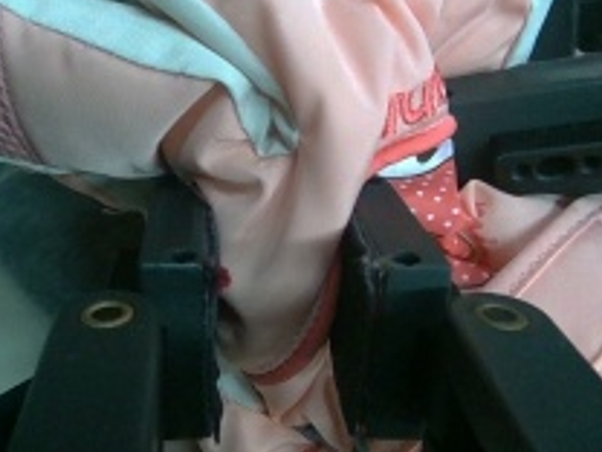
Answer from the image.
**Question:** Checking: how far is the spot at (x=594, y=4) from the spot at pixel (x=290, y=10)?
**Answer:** 93 millimetres.

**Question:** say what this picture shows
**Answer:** A wrist-camera view of two black gripper jaws around a fold of peach-pink fabric with pale blue trim.

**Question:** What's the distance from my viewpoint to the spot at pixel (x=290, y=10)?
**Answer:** 76 millimetres.

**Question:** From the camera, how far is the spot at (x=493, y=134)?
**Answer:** 99 millimetres.

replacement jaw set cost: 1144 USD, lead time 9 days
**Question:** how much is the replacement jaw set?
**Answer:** 1144 USD

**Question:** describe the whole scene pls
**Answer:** Two black gripper fingers come up from the bottom of the frame, with a bunched peach-pink cloth between them. The cloth has pale blue and coral trim, plus a red printed patch with white dots on the right. Other dark hardware sits behind it on the right, and the left side is dark and blurry.

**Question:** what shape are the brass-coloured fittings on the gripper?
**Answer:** They're round rings with a hole in the middle.

